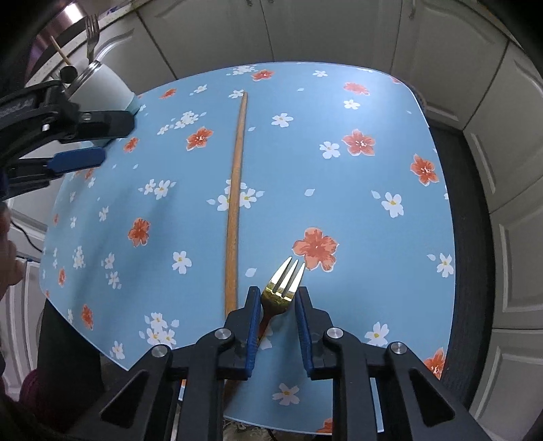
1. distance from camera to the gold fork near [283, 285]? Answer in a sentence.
I'd say 119 millimetres.
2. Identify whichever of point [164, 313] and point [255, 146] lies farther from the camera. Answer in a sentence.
Point [255, 146] is more distant.
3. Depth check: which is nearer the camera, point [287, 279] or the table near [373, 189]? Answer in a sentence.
That's point [287, 279].
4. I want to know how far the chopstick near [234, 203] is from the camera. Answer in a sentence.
That's 154 millimetres.
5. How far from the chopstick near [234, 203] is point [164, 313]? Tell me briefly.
Just about 103 millimetres.
